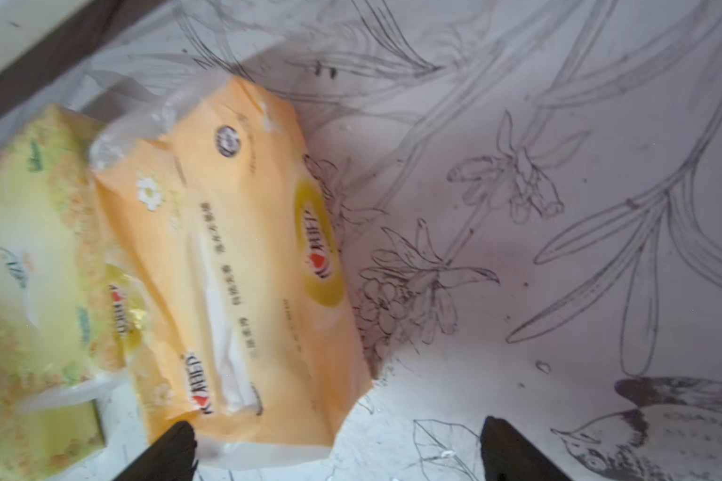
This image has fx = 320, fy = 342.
The gripper, to aim squarely at the yellow tissue pack at <28, 214>, must move in the image up.
Looking down the gripper's axis, the fingertips are behind the yellow tissue pack at <28, 214> by 9.0 cm.
Relative to the gripper, the yellow tissue pack at <28, 214> is on the left.
